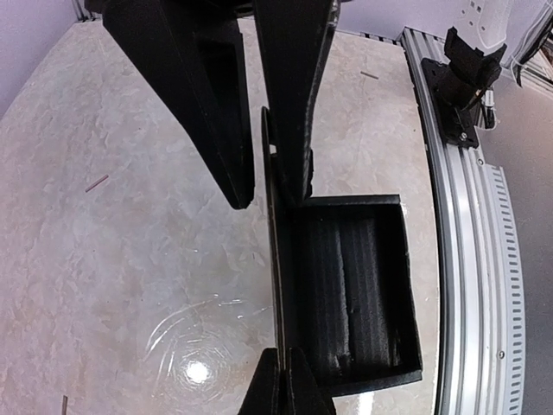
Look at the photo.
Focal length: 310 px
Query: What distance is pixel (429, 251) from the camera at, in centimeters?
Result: 33.0 centimeters
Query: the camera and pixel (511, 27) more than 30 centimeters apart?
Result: yes
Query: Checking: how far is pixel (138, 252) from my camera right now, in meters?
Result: 0.304 meters
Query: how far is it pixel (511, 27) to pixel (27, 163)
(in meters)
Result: 0.945 meters
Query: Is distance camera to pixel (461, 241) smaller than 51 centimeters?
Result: yes
